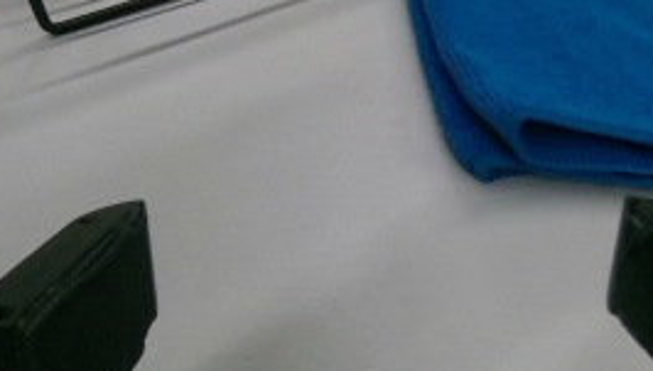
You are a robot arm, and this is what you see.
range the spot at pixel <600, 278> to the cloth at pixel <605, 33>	0.110m
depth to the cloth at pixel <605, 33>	0.217m
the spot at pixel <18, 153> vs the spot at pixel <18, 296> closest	The spot at pixel <18, 296>
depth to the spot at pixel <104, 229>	0.084m
